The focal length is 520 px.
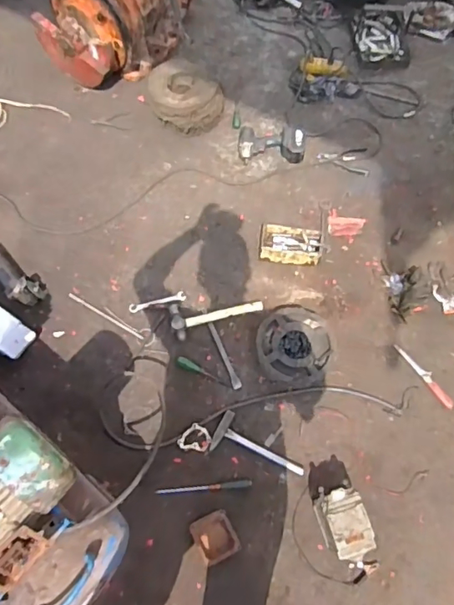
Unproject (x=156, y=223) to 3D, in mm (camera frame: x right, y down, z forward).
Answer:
(-247, -278, 1806)

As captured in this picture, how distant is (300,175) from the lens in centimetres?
191.5

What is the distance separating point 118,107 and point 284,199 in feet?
2.430

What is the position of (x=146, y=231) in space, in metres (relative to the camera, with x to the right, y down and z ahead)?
(-0.278, -0.246, 1.784)

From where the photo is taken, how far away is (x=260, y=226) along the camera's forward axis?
1802 millimetres

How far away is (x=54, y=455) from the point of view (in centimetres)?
90.0

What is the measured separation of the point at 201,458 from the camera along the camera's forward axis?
147.0 centimetres

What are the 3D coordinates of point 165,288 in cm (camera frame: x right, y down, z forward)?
(-20.0, -4.7, 168.3)

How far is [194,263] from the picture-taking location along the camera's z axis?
1739mm

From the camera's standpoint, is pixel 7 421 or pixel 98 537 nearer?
pixel 7 421

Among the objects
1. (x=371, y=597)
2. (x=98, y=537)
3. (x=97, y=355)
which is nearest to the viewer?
(x=98, y=537)

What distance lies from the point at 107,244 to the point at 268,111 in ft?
2.789

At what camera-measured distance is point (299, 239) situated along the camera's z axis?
1.727 metres

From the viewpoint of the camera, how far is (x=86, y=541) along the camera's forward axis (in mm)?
1031

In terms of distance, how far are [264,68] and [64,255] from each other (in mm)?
1174

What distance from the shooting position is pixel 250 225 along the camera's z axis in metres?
1.807

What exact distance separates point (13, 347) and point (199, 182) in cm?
84.7

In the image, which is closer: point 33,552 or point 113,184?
point 33,552

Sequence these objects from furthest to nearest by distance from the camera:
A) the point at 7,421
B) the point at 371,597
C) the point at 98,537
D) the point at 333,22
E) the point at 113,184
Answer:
the point at 333,22 → the point at 113,184 → the point at 371,597 → the point at 98,537 → the point at 7,421

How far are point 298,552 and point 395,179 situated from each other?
130.9cm

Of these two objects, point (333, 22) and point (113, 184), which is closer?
point (113, 184)

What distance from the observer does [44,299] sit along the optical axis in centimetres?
165.8

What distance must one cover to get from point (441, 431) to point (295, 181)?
3.223 feet
